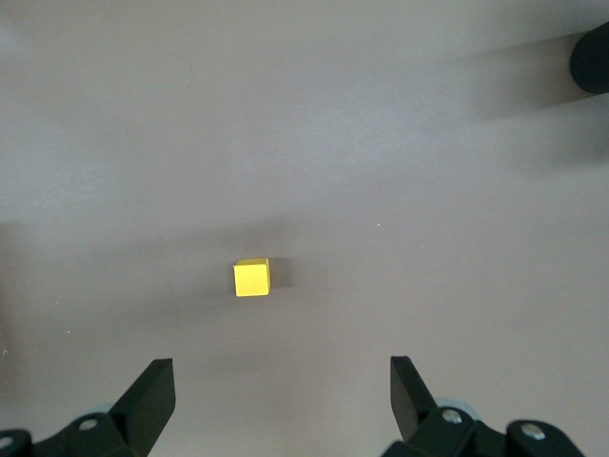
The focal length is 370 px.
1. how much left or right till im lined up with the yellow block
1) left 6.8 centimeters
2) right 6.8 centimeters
1
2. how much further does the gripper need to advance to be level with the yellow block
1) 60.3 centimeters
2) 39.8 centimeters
2
